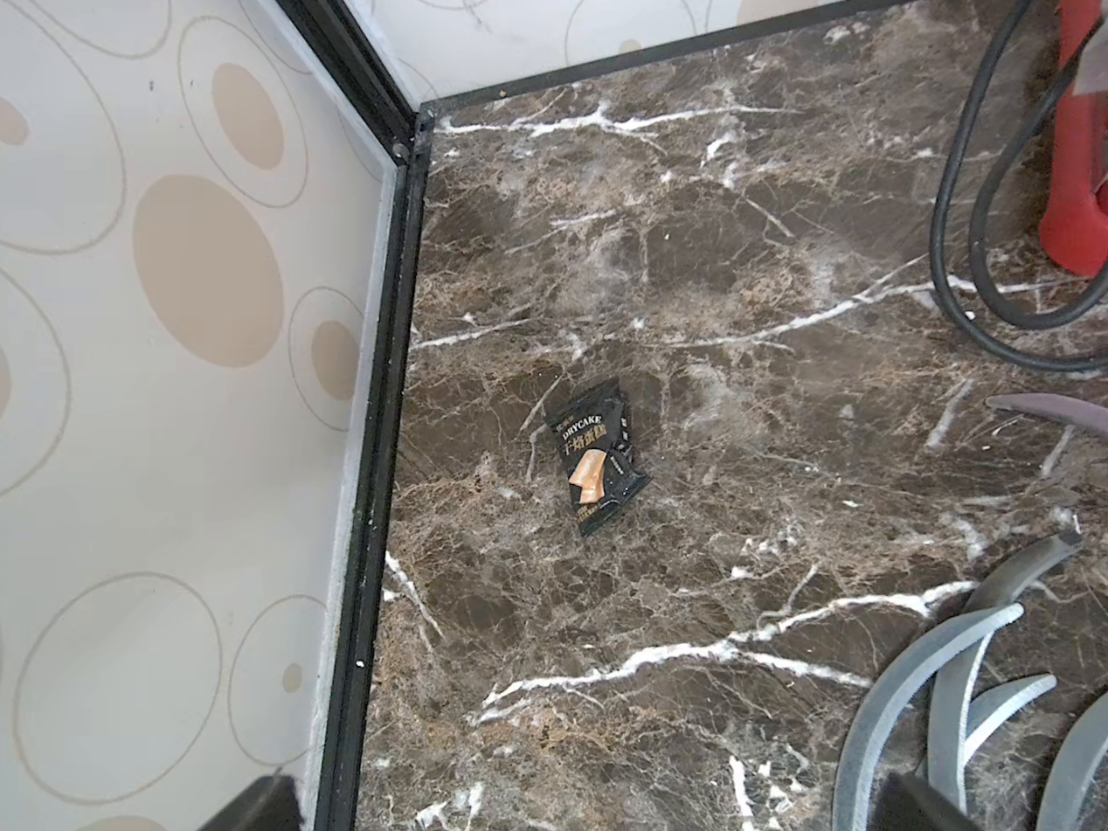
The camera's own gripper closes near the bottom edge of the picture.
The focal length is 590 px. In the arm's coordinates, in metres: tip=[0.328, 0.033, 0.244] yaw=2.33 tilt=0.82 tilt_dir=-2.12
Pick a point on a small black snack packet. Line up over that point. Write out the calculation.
Small black snack packet: at (592, 424)
Going straight down, the gripper lands at: (710, 720)
Offset right in the picture ≈ -0.056 m
Offset up in the picture ≈ 0.155 m
Picture right, in the arm's axes = (cos(yaw), sin(yaw)) = (cos(2.33), sin(2.33)) = (-0.688, 0.725)
Picture up, in the arm's axes = (-sin(yaw), cos(yaw)) = (-0.725, -0.688)
Move = offset right × picture right + offset up × picture up = -0.056 × (-0.688, 0.725) + 0.155 × (-0.725, -0.688) = (-0.074, -0.147) m
Target = tip + move = (0.328, 0.033) + (-0.074, -0.147) = (0.254, -0.114) m
Length of the move = √((-0.074)² + (-0.147)²) = 0.165 m
Lined up already (within 0.02 m)? 0.165 ≥ 0.02, so no
